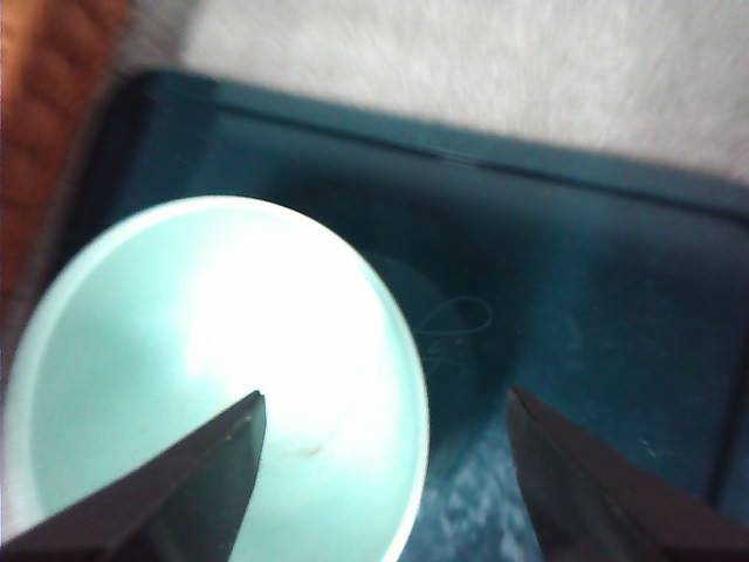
shift to point the jaws at the dark tray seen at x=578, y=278:
right: 6.4 cm / up: 0.9 cm
sideways move to the bowl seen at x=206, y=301:
left: 6.4 cm
the dark tray forward offset from fingertips along the tool axis:
6.0 cm
